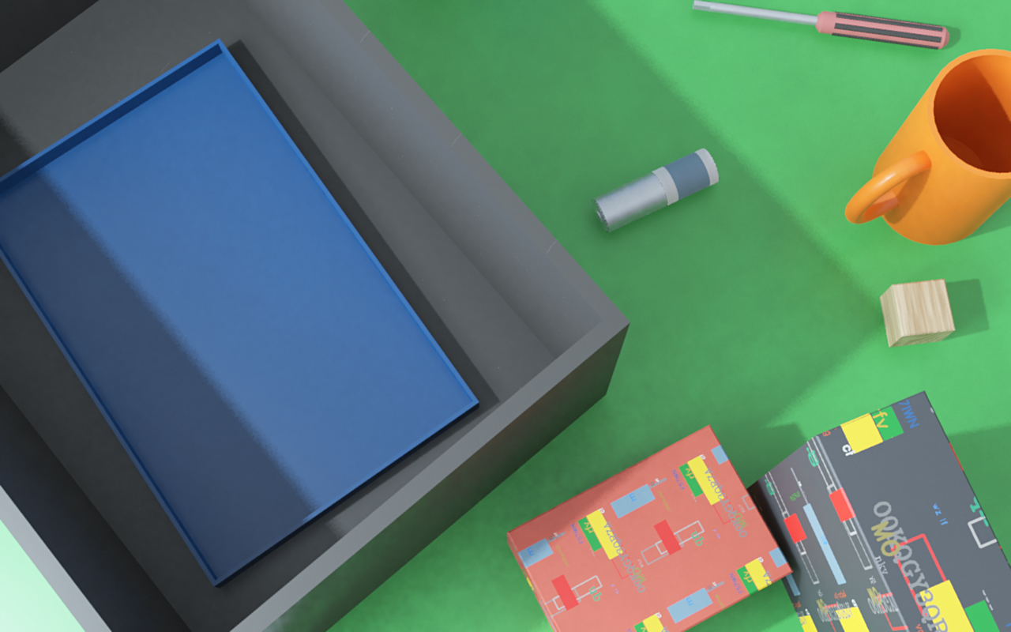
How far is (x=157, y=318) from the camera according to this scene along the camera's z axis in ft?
2.602

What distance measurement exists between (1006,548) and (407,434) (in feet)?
1.076

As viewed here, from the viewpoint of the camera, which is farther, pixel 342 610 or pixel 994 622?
pixel 342 610

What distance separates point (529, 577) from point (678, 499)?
8.3cm

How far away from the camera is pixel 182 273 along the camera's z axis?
79.9 cm

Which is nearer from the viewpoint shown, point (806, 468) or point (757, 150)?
point (806, 468)

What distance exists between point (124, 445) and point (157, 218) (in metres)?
0.132

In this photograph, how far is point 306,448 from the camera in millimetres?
775

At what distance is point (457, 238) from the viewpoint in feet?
2.582

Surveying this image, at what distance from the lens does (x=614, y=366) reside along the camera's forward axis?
71.1 cm

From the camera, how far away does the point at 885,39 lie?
828 mm

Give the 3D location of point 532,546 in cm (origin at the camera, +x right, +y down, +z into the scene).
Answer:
(1.3, 11.4, 70.4)

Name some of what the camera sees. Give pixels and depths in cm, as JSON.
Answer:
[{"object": "screwdriver", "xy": [847, 24], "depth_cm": 82.6}, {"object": "cube", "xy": [917, 313], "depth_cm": 76.8}]

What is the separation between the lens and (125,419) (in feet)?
2.557

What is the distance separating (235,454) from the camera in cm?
77.4

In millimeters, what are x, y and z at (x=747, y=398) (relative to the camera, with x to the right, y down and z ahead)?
(133, 45, 786)

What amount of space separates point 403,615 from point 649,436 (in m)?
0.164

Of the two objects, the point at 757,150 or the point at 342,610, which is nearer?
the point at 342,610
